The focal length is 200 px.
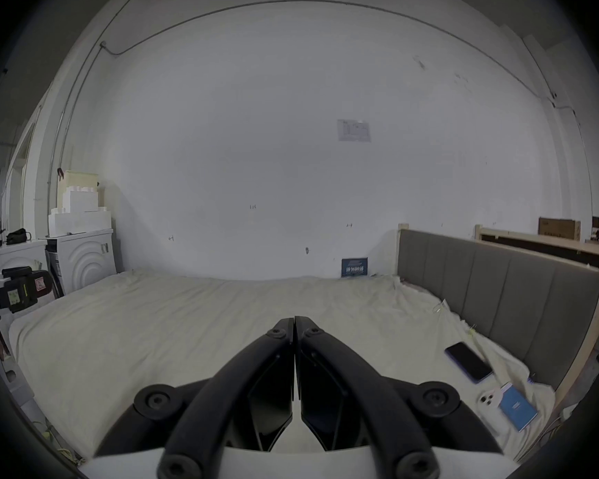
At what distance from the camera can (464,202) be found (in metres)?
1.177

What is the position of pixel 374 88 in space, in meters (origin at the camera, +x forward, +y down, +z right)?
(1.089, -1.108, 0.560)

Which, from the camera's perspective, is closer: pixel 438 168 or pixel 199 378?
pixel 199 378

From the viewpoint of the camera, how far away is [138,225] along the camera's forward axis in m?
1.229

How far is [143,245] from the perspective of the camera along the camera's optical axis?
1248 millimetres

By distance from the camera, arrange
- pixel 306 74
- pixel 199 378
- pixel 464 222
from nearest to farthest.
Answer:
pixel 199 378 < pixel 306 74 < pixel 464 222

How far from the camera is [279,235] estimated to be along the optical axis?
1.225 metres

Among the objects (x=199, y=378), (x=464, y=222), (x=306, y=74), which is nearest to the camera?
(x=199, y=378)

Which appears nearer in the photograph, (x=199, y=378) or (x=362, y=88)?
(x=199, y=378)

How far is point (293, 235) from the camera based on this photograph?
1.225m

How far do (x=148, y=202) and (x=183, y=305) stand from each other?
0.964 m

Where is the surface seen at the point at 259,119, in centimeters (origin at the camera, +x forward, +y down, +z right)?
(113.3, -80.1, -26.4)

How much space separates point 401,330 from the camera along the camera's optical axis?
560mm

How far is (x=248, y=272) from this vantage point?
1258 millimetres

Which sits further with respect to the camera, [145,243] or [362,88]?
[145,243]

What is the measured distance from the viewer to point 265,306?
822mm

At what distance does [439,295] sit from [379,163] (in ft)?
2.930

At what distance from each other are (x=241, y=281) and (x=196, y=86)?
153.6 cm

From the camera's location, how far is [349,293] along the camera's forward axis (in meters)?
0.924

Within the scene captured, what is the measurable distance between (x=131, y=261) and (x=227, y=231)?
0.990m

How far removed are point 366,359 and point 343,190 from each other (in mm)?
974

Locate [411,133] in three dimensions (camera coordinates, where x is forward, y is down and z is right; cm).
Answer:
(112.9, -75.6, 81.4)

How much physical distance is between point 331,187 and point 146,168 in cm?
143.3
